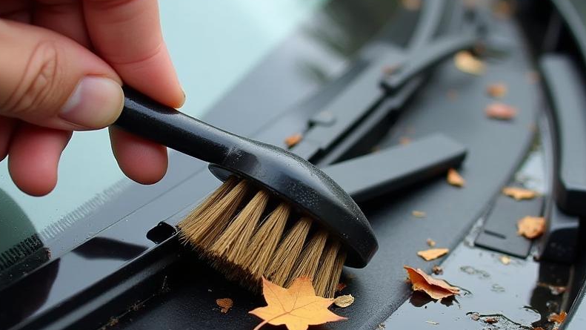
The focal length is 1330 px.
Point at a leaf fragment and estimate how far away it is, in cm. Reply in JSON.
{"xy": [293, 308], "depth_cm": 53.7}
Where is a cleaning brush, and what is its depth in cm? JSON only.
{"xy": [260, 205], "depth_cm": 55.2}
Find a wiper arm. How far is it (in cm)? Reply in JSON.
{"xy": [375, 95], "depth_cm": 66.3}
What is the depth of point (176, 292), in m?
0.545
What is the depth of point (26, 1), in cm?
53.7
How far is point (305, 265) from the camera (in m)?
0.554
